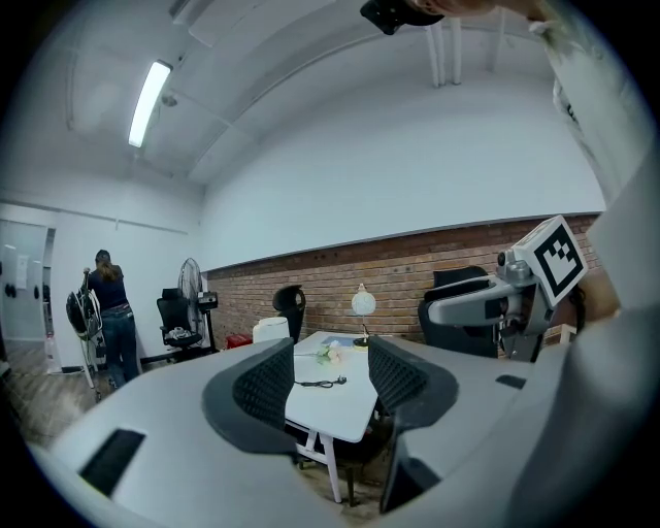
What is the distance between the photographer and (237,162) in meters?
1.960

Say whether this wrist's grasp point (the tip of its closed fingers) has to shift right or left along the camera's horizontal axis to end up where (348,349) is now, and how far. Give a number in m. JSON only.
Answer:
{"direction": "right", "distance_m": 0.093}

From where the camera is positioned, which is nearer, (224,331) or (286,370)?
(286,370)

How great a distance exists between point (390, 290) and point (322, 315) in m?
0.602

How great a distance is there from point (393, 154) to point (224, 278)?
2.565 meters

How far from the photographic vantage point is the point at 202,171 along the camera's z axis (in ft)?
6.786

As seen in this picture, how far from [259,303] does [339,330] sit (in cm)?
100.5

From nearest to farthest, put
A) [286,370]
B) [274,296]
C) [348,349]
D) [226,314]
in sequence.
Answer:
[286,370] → [348,349] → [274,296] → [226,314]

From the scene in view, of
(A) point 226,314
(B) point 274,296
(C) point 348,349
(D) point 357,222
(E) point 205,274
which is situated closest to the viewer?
(C) point 348,349

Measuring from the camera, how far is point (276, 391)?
71 millimetres

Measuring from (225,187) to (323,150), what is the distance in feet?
5.868

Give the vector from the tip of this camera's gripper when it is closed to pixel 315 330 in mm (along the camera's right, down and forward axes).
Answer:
(-151, 547, 1202)

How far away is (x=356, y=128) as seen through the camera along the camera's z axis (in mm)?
1113

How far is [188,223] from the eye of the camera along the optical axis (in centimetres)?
221.3

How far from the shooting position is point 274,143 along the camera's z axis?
158.1 cm

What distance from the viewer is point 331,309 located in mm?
1258

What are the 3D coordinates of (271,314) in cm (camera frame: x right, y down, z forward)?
(-63.5, 54.8, 156.3)

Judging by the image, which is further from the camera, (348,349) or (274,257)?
(274,257)

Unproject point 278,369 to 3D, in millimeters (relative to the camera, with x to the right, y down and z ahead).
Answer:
(-29, 60, 76)

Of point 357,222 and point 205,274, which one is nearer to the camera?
point 357,222

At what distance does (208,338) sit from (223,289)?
1153 millimetres

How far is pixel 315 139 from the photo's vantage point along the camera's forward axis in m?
1.302

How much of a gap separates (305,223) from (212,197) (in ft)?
7.392

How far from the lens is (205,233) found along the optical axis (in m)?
2.231

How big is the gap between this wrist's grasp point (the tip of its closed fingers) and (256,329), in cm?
60.8

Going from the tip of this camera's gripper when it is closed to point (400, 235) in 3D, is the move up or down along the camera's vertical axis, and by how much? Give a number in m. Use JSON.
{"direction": "up", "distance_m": 0.235}

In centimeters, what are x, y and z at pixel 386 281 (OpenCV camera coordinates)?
(39.6, 13.1, 108.4)
